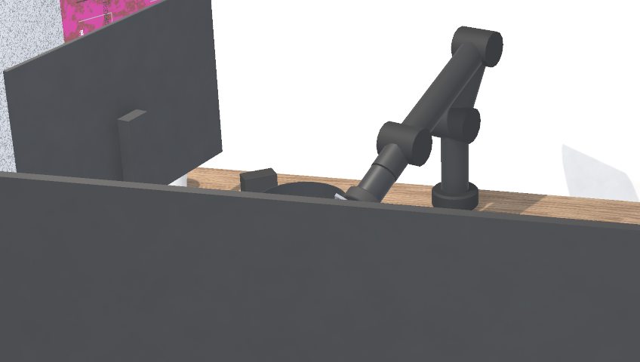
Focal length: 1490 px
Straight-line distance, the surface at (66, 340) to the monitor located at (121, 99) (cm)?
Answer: 48
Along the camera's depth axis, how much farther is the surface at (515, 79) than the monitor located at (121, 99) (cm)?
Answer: 46
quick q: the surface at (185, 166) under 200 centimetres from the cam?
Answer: no
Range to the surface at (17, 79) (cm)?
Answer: 239
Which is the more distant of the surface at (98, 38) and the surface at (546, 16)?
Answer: surface at (546, 16)
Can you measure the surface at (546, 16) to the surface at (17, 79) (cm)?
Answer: 115
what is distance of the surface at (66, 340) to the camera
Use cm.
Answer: 238
